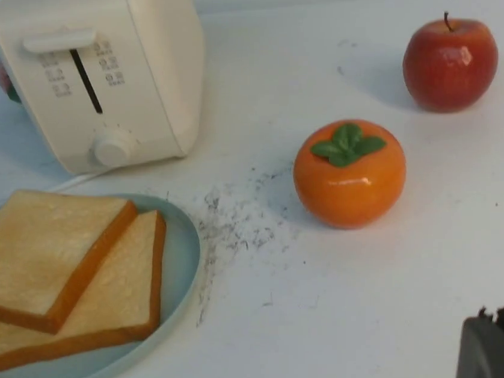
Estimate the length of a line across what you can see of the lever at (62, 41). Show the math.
True size ~ 5.6 cm
Opposite edges: (22, 46), (95, 37)
Size in pixels = sqrt((95 - 22)**2 + (46 - 37)**2) = 74 px
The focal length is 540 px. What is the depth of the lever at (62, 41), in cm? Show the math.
Depth = focal length * true size / size in pixels = 540 * 5.6 / 74 = 40.9 cm
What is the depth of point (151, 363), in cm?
34.9
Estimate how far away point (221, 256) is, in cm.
41.1
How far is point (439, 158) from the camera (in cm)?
44.9
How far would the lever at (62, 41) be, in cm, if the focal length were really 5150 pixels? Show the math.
Depth = focal length * true size / size in pixels = 5150 * 5.6 / 74 = 389.7 cm
